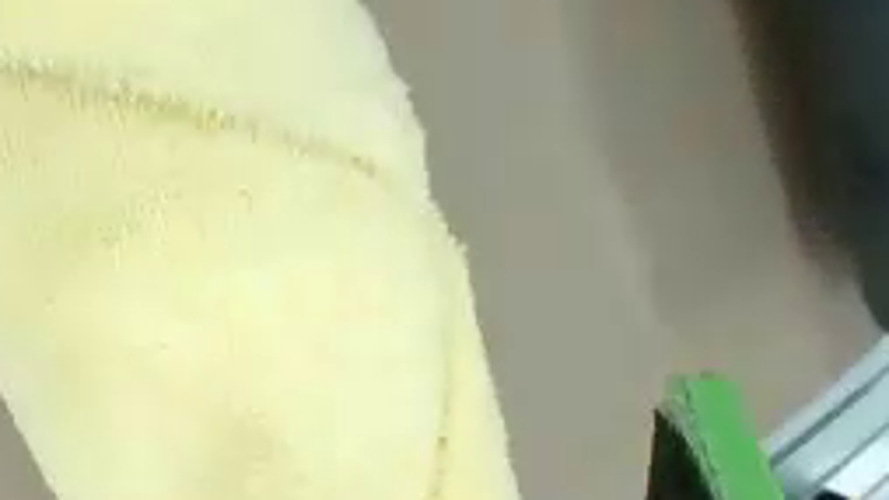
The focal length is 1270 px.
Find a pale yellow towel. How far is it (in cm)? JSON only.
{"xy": [194, 260], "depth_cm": 17.9}
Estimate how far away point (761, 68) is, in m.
0.306
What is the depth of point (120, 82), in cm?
17.1
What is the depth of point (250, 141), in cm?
17.8
